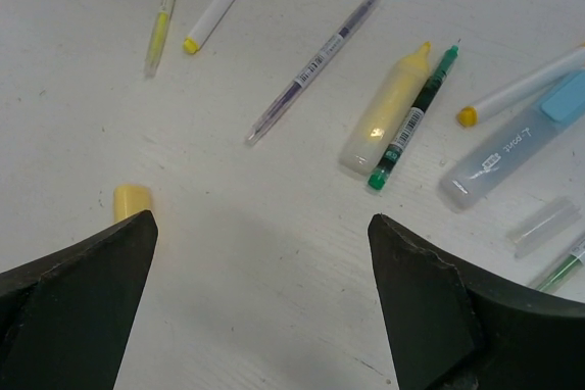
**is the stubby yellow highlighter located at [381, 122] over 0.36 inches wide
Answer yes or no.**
yes

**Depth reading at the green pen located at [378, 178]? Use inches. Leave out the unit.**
9.6

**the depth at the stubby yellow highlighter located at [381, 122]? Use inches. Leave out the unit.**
9.8

